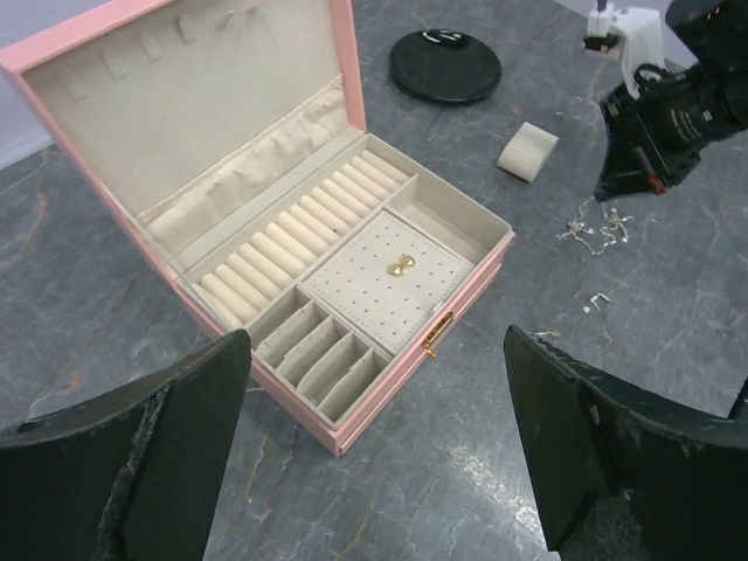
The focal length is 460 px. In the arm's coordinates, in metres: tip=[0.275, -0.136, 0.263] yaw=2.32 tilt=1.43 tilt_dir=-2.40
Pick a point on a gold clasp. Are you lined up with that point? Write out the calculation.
Gold clasp: pixel (448, 318)
Going straight down, the gripper lands at: (371, 470)
Error right in the image: about 0.058 m
Error up in the image: about 0.099 m
Image right, in the arm's axes = (cos(yaw), sin(yaw)) = (cos(2.32), sin(2.32)) = (-0.681, 0.732)
Image up, in the arm's axes = (-sin(yaw), cos(yaw)) = (-0.732, -0.681)
Move = error right * image right + error up * image up = 0.058 * (-0.681, 0.732) + 0.099 * (-0.732, -0.681) = (-0.112, -0.025) m
Target = tip + move = (0.275, -0.136) + (-0.112, -0.025) = (0.163, -0.161) m
Distance to move = sqrt((-0.112)^2 + (-0.025)^2) = 0.115 m
Lined up (within 0.02 m)? 0.115 >= 0.02, so no
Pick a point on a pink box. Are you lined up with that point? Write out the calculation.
Pink box: pixel (208, 117)
Going straight down, the gripper lands at: (371, 470)
Error right in the image: about -0.118 m
Error up in the image: about 0.208 m
Image right, in the arm's axes = (cos(yaw), sin(yaw)) = (cos(2.32), sin(2.32)) = (-0.681, 0.732)
Image up, in the arm's axes = (-sin(yaw), cos(yaw)) = (-0.732, -0.681)
Move = error right * image right + error up * image up = -0.118 * (-0.681, 0.732) + 0.208 * (-0.732, -0.681) = (-0.072, -0.228) m
Target = tip + move = (0.275, -0.136) + (-0.072, -0.228) = (0.203, -0.364) m
Distance to move = sqrt((-0.072)^2 + (-0.228)^2) = 0.239 m
Lined up (within 0.02 m)? 0.239 >= 0.02, so no
